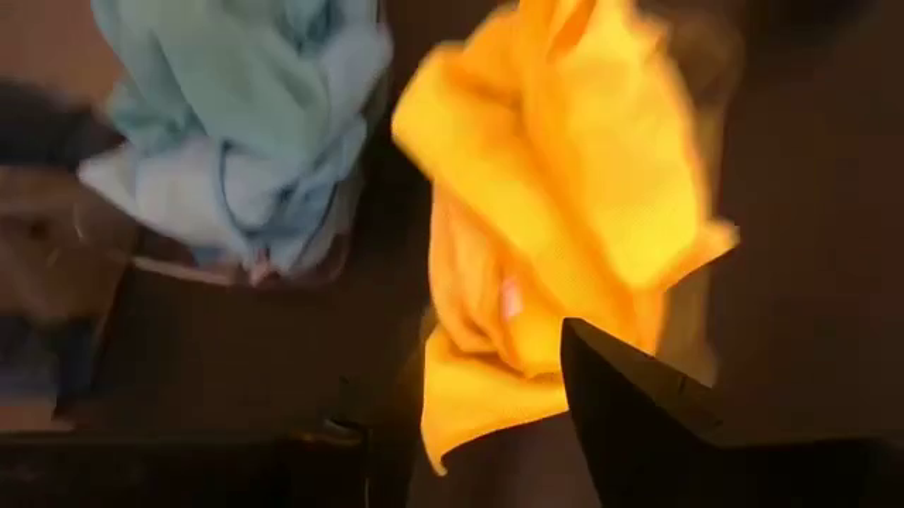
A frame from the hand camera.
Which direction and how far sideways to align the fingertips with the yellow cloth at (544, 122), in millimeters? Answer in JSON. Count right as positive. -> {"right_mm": 37}
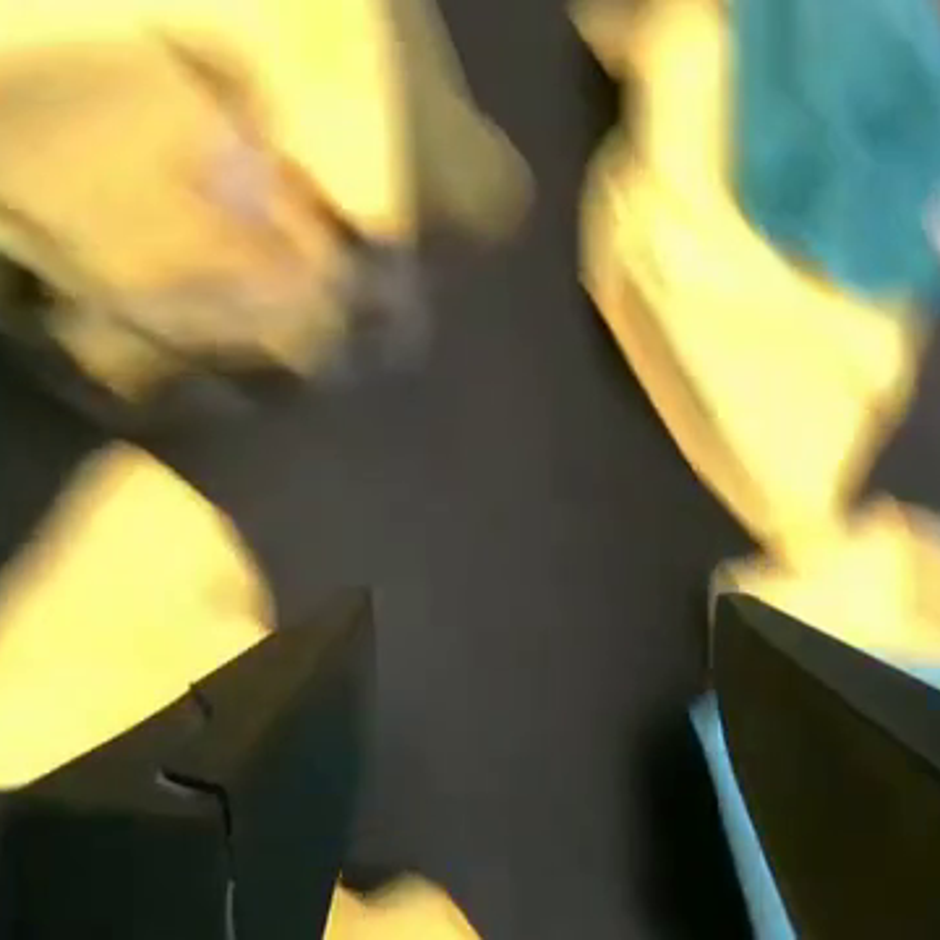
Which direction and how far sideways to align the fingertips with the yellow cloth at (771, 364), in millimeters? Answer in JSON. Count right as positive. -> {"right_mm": 120}
